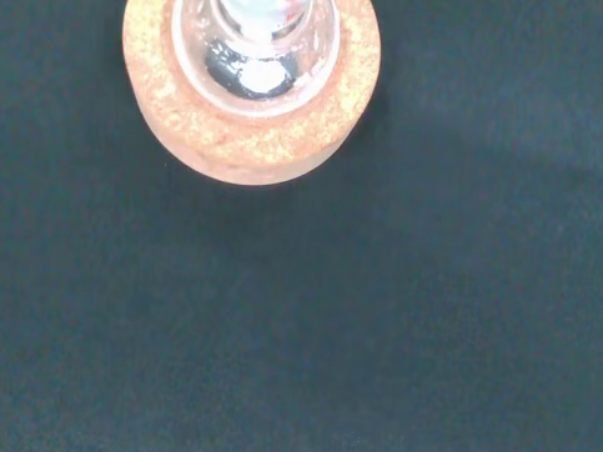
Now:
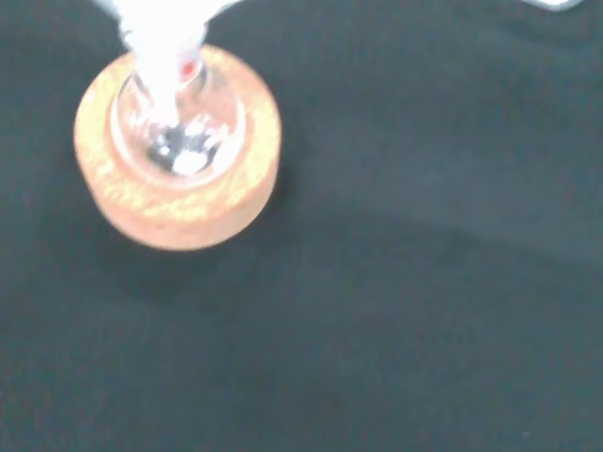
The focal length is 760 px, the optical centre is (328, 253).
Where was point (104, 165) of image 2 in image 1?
[163, 86]
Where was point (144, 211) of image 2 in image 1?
[215, 149]
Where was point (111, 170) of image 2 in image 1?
[173, 93]
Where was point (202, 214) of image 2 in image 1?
[287, 155]
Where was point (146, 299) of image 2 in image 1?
[210, 245]
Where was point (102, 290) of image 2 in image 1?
[159, 233]
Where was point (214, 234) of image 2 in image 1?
[294, 171]
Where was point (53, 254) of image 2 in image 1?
[97, 186]
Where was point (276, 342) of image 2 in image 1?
[361, 300]
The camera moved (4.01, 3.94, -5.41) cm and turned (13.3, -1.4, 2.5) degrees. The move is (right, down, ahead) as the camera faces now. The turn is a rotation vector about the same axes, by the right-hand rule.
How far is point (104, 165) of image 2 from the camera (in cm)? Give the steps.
Same point in image 1: (163, 86)
Lens distortion: small
Without the rotation = (163, 86) rotated by (-13.3, 1.4, -2.5) degrees = (183, 272)
Disparity in y = 272 - 165 = 107 px
Pixels from centre = 272 - 253 = 19 px
Depth = (focal length * move down - pixels from centre * move ahead) / disparity = (760 * 3.94 - 19 * (-5.41)) / 107 = (2994.4 - (-102.79)) / 107 = 3097.19 / 107 = 28.9 cm
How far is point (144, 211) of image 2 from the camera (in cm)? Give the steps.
Same point in image 1: (215, 149)
Lens distortion: small
Without the rotation = (215, 149) rotated by (-13.3, 1.4, -2.5) degrees = (234, 331)
Disparity in y = 331 - 211 = 120 px
Pixels from centre = 331 - 253 = 78 px
Depth = (focal length * move down - pixels from centre * move ahead) / disparity = (760 * 3.94 - 78 * (-5.41)) / 120 = (2994.4 - (-421.98)) / 120 = 3416.38 / 120 = 28.5 cm
